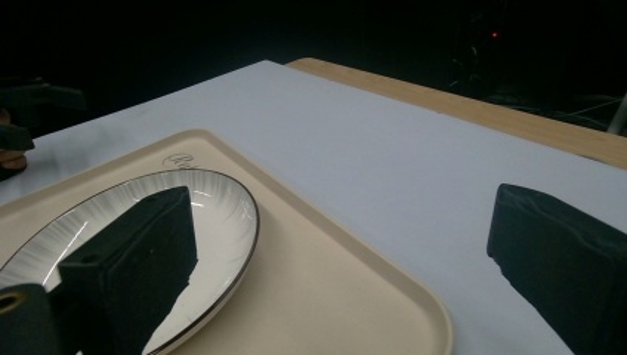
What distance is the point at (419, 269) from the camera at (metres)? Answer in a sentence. The camera is separated from the point at (419, 269) by 0.223 metres.
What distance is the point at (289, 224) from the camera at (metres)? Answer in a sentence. The camera is separated from the point at (289, 224) by 0.269 metres.
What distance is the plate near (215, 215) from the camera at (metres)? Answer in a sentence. The camera is separated from the plate near (215, 215) by 0.285 metres.
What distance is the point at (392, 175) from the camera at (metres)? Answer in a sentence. The camera is separated from the point at (392, 175) by 0.309 metres.
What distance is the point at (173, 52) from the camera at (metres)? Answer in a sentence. The camera is separated from the point at (173, 52) by 0.730 metres.
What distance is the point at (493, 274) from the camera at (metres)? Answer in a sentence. The camera is separated from the point at (493, 274) by 0.213 metres.
